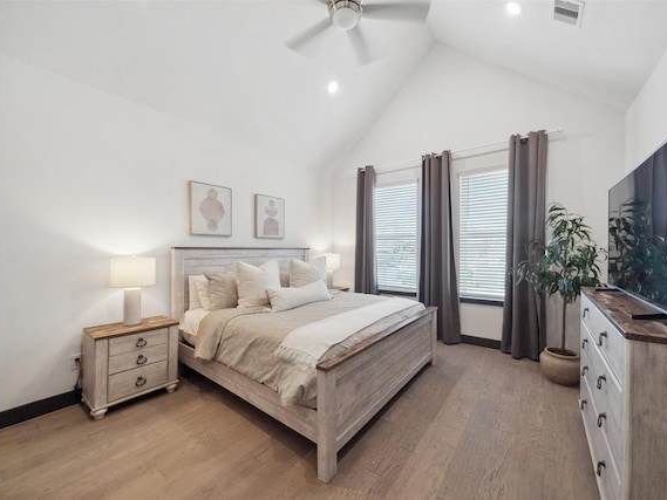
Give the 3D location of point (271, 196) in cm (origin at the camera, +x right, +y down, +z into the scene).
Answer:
(-88, -78, 410)

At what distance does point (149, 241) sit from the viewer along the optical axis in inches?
114

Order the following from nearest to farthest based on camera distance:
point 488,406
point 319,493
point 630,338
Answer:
point 630,338
point 319,493
point 488,406

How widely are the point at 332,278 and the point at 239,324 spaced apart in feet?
9.20

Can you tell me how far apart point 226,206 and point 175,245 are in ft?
2.48

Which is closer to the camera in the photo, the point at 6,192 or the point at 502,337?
the point at 6,192

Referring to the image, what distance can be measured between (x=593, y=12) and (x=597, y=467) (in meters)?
2.82

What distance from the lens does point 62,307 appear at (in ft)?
7.78

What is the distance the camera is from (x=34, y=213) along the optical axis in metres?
2.24

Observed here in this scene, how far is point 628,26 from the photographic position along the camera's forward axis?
1.83 meters

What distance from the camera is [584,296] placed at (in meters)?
2.01

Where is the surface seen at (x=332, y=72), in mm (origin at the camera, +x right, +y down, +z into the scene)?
(-5, -2115, 3346)

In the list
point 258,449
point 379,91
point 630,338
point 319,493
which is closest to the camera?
point 630,338

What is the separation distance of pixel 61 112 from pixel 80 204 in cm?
73

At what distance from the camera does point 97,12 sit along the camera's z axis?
2100 mm

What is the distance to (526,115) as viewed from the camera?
3.29m

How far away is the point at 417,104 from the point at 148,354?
4.43 meters

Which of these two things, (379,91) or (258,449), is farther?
(379,91)

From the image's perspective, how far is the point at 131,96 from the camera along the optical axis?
8.85ft

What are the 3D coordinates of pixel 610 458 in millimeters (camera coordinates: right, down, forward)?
(1250, 940, 1227)

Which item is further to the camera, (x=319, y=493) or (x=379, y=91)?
(x=379, y=91)

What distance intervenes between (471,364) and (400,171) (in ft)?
9.29

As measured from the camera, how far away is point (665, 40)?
1807 mm
